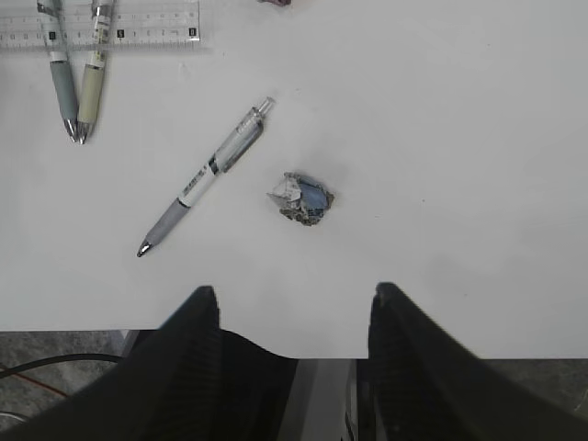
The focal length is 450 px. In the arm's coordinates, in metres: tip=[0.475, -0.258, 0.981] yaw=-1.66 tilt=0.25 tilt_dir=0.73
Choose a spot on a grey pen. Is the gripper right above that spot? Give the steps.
Grey pen: pixel (242, 138)
Spot straight below the gripper: (336, 168)
Gap right in the picture ~ -0.064 m
Gap up in the picture ~ 0.019 m
Picture right, in the arm's axes = (cos(yaw), sin(yaw)) = (cos(-1.66), sin(-1.66)) = (-0.089, -0.996)
Picture up, in the arm's axes = (-sin(yaw), cos(yaw)) = (0.996, -0.089)
Move = gap right * picture right + gap up * picture up = -0.064 * (-0.089, -0.996) + 0.019 * (0.996, -0.089) = (0.025, 0.062) m
New position = tip + move = (0.475, -0.258) + (0.025, 0.062) = (0.500, -0.196) m
Distance to move = sqrt(0.025**2 + 0.062**2) = 0.067 m
Lined up (within 0.02 m)? 0.067 >= 0.02, so no
